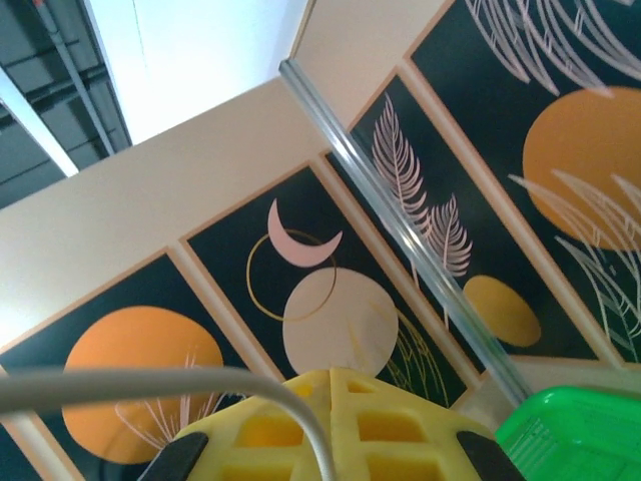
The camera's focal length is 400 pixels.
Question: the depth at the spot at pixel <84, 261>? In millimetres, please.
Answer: Depth: 695 millimetres.

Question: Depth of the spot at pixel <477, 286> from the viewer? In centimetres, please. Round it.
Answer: Somewhere near 83 centimetres.

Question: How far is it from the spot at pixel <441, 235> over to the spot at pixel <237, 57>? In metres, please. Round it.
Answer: Looks like 2.54 metres.

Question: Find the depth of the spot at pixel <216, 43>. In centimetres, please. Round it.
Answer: 252 centimetres, roughly.

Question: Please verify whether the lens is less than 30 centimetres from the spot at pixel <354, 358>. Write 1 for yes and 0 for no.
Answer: 0

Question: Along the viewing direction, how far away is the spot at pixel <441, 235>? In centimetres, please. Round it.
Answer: Estimated at 83 centimetres.

